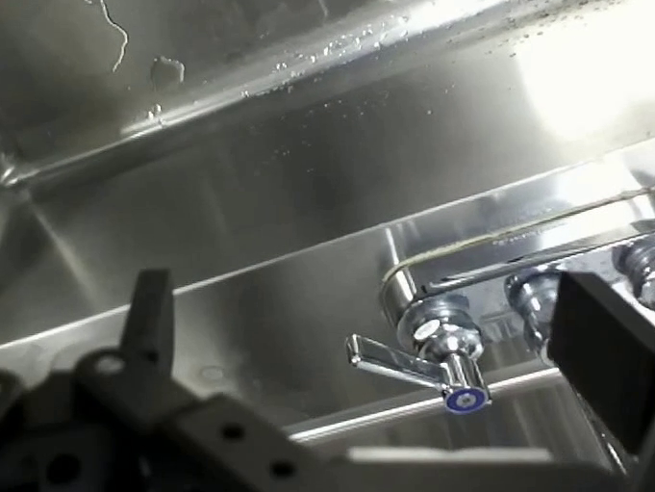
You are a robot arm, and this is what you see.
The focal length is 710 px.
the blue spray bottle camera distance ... not found
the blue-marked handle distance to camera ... 35.6 cm
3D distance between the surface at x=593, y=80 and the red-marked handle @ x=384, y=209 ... no red-marked handle visible
